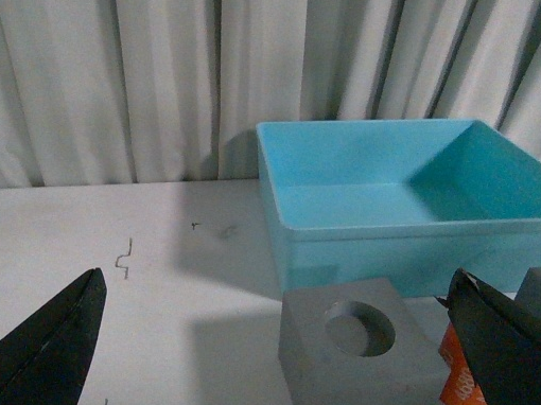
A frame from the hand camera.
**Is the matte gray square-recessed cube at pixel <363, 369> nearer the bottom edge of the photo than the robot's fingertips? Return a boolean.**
True.

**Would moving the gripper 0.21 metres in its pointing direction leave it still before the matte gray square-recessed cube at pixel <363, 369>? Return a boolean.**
false

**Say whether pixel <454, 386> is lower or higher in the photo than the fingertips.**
In the photo, pixel <454, 386> appears lower than the fingertips.

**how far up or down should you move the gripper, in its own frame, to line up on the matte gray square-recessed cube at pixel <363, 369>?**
It's 17.4 centimetres down.

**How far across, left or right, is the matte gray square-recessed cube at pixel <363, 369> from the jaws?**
It comes to 7.9 centimetres right.

